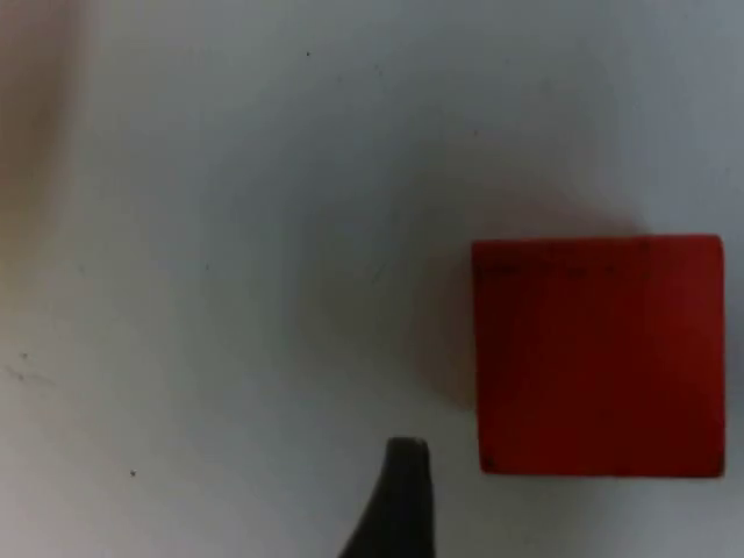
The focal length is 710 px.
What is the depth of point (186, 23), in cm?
20.5
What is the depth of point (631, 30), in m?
0.19
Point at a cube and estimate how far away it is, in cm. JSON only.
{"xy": [599, 356], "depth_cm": 14.6}
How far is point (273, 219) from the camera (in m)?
0.20
